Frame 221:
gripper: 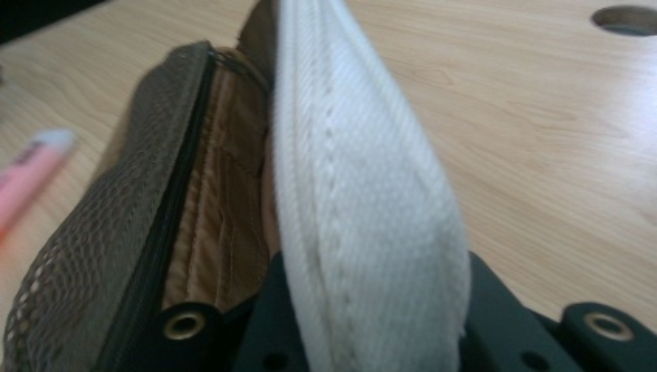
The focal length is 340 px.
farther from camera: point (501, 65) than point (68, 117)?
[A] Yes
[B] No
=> [B] No
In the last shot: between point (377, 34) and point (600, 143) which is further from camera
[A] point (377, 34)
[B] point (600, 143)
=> [A] point (377, 34)
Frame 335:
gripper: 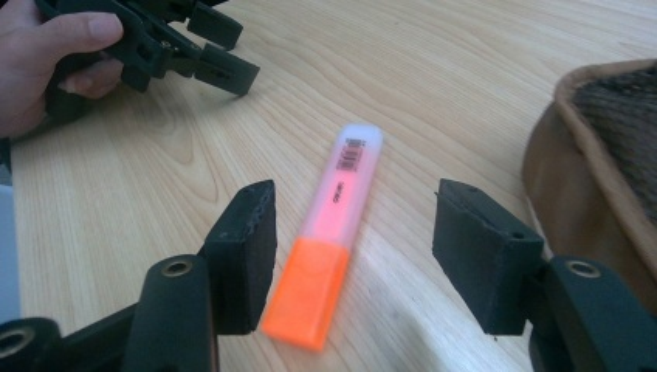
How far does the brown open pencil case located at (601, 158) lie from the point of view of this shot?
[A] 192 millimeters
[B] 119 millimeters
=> [B] 119 millimeters
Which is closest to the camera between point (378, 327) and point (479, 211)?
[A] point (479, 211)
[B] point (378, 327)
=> [A] point (479, 211)
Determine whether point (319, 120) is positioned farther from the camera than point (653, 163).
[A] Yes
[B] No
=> [A] Yes
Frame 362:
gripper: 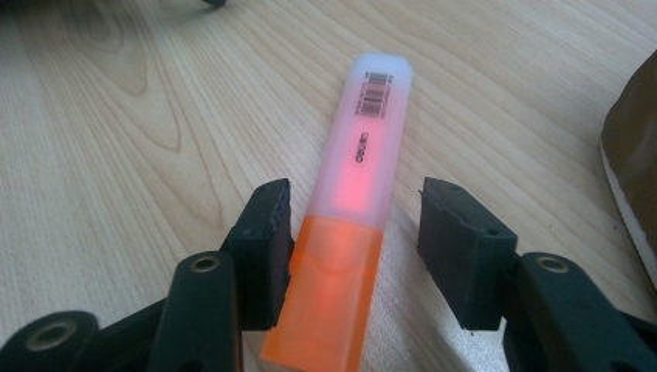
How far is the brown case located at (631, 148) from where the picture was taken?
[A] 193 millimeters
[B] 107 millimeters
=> [B] 107 millimeters
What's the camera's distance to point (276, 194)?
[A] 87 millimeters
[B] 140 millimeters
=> [A] 87 millimeters
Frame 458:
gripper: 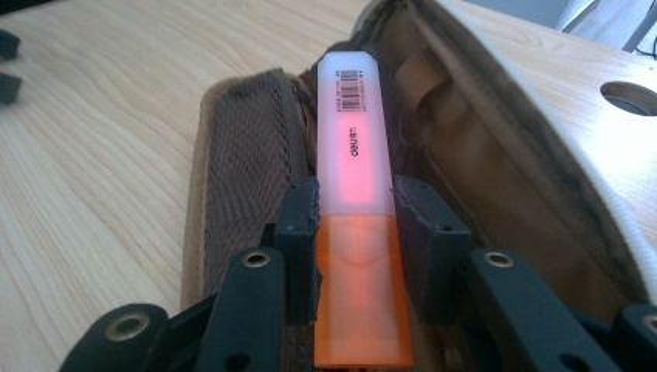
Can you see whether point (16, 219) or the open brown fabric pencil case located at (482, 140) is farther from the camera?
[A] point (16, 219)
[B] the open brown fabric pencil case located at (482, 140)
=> [A] point (16, 219)
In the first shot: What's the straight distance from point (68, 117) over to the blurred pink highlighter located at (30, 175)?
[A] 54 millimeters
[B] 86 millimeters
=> [B] 86 millimeters
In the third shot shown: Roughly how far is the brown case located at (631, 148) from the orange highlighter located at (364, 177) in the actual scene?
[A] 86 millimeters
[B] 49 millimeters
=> [A] 86 millimeters
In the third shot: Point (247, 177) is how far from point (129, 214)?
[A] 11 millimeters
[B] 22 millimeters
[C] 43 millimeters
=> [C] 43 millimeters
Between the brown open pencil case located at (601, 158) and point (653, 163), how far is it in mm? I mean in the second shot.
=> 13 millimeters
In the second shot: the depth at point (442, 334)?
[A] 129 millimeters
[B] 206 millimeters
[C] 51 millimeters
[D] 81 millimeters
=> [A] 129 millimeters
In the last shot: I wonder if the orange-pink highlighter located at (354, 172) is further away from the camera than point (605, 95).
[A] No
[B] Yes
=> [A] No
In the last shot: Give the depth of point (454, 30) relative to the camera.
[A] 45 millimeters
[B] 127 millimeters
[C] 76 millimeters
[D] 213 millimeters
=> [B] 127 millimeters
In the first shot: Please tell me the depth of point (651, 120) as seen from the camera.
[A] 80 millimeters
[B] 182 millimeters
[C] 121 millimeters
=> [B] 182 millimeters
